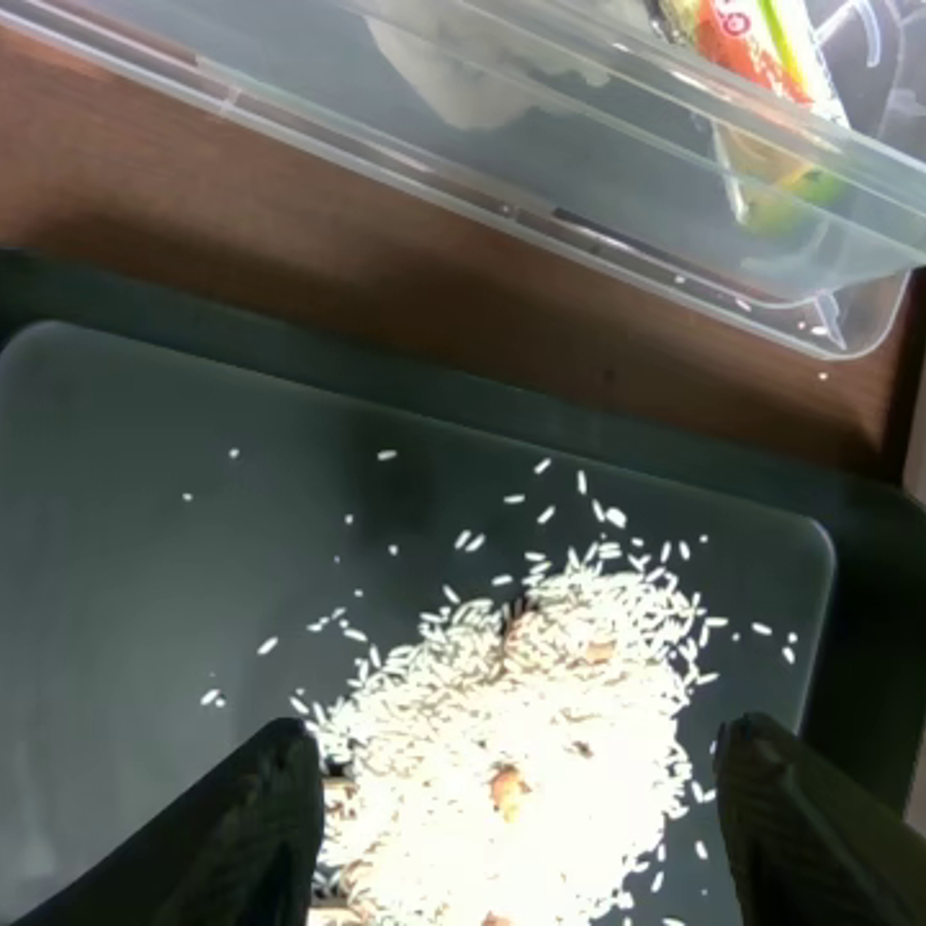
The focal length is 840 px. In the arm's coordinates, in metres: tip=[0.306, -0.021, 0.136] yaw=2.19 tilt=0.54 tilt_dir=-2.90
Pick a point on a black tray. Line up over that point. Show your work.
Black tray: pixel (32, 595)
Spot straight below the gripper: (395, 604)
Error right in the image ≈ -0.094 m
Error up in the image ≈ 0.004 m
Image right, in the arm's axes = (cos(yaw), sin(yaw)) = (cos(2.19), sin(2.19)) = (-0.580, 0.814)
Image up, in the arm's axes = (-sin(yaw), cos(yaw)) = (-0.814, -0.580)
Move = error right · image right + error up · image up = -0.094 · (-0.580, 0.814) + 0.004 · (-0.814, -0.580) = (0.051, -0.079) m
Target = tip + move = (0.306, -0.021) + (0.051, -0.079) = (0.357, -0.100) m
Distance to move = √(0.051² + (-0.079)²) = 0.094 m
Lined up before the move (within 0.02 m)? 0.094 ≥ 0.02, so no
